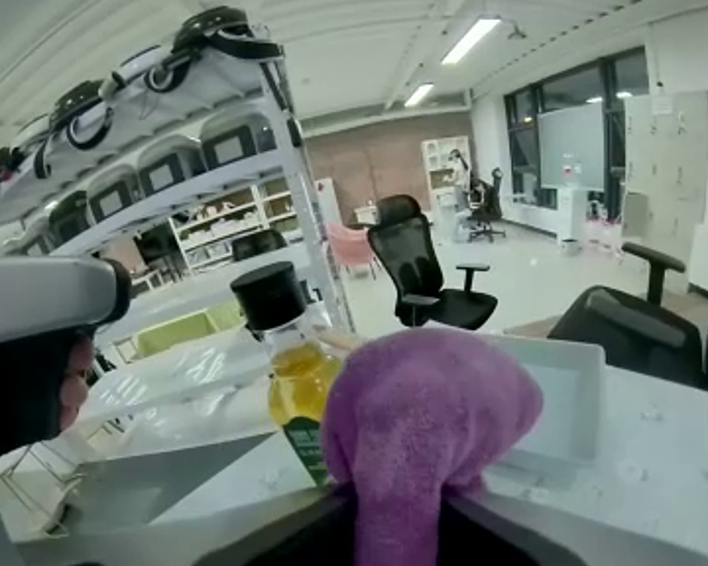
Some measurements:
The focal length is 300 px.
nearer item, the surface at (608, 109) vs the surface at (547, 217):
the surface at (608, 109)
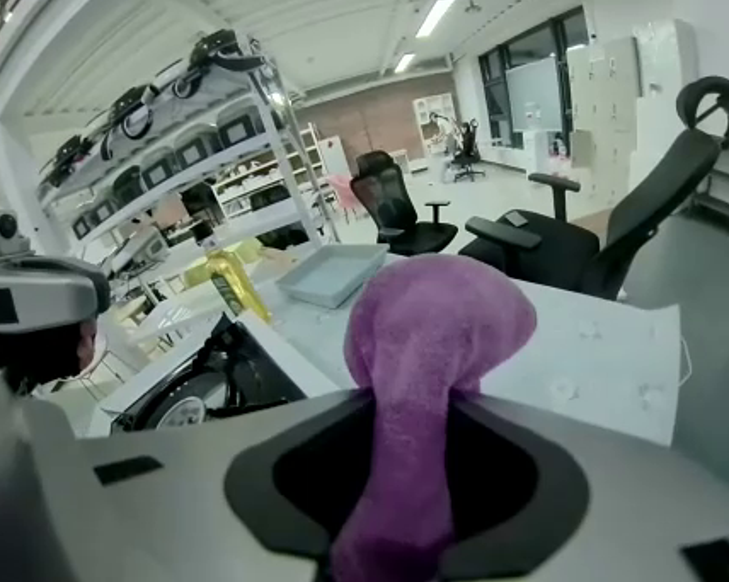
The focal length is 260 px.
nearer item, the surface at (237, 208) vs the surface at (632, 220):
the surface at (632, 220)
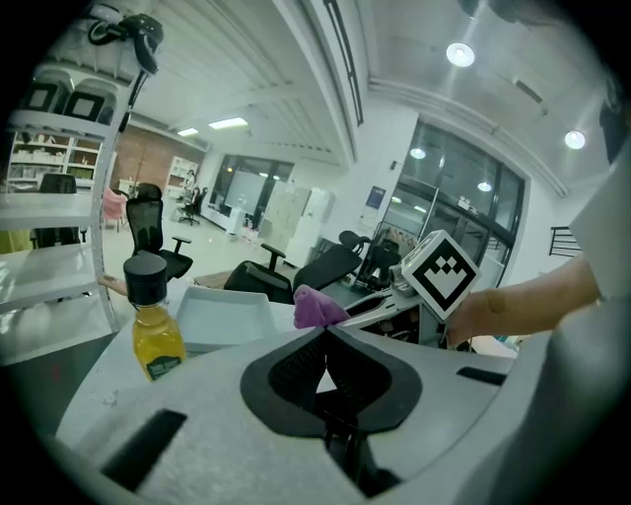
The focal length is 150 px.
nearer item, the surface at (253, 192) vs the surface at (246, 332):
the surface at (246, 332)
